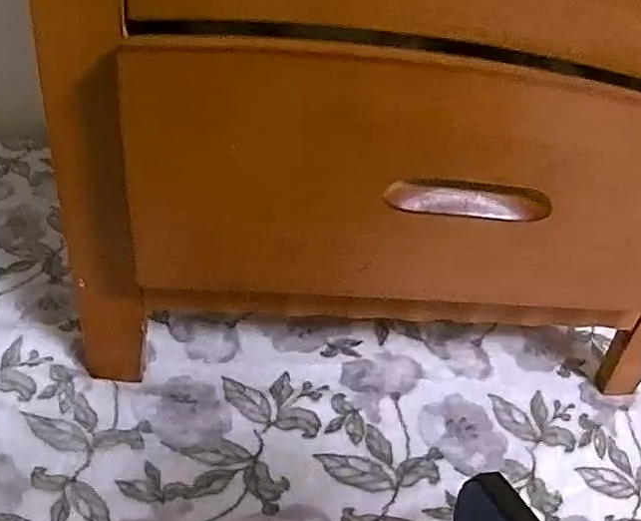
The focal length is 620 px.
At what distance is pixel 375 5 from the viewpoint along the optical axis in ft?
0.94

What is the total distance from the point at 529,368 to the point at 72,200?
374 mm

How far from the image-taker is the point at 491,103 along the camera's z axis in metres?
0.30

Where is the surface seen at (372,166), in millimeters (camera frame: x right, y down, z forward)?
(29, -50, 325)

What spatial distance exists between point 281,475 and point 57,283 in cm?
25.5

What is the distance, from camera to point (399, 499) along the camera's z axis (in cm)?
37.8

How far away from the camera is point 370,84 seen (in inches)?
11.56

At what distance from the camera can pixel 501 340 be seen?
0.50m

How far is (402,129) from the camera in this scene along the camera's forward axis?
311 millimetres

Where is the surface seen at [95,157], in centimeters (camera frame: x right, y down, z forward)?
(-12.2, -5.8, 31.7)

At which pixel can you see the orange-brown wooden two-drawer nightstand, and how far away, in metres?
(404, 14), 0.291 metres

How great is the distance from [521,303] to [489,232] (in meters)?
0.07

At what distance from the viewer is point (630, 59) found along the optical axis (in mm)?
307

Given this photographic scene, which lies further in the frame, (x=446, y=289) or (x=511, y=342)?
(x=511, y=342)

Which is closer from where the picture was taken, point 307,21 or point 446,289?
point 307,21

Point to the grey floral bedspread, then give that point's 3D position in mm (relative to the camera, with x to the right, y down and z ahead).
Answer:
(194,513), at (-74, 157, 352)

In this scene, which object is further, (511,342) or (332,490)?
(511,342)

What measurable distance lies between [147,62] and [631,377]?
1.434 feet

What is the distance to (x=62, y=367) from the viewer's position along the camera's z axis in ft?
1.38
